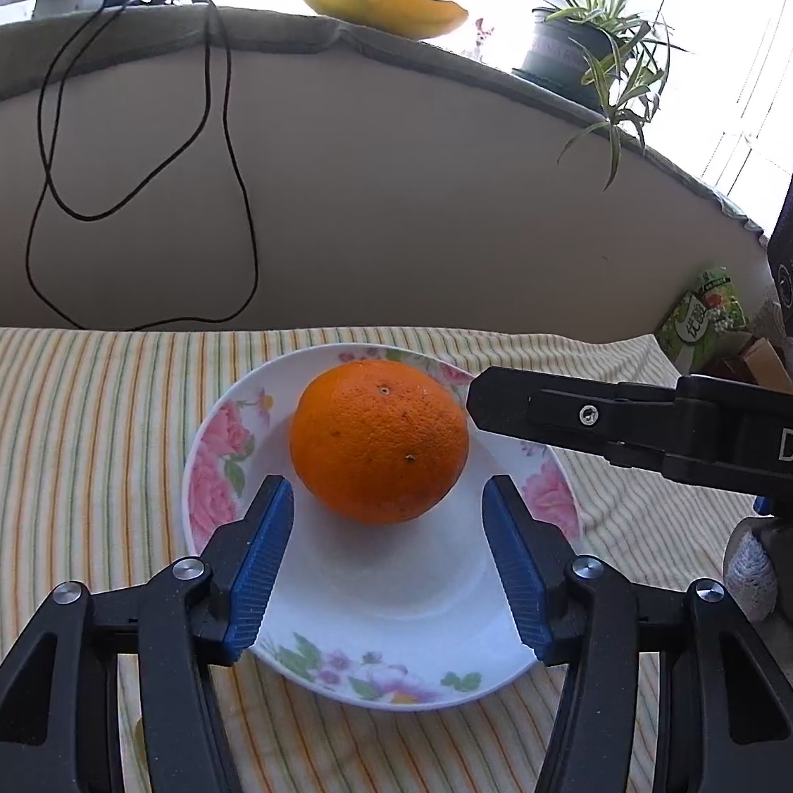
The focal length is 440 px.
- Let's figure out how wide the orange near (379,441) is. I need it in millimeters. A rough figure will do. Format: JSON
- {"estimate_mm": 71}
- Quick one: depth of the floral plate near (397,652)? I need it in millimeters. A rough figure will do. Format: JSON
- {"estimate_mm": 137}
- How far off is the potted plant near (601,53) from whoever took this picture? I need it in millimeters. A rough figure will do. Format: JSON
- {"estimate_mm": 311}
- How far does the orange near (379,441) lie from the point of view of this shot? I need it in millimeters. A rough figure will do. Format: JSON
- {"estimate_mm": 158}
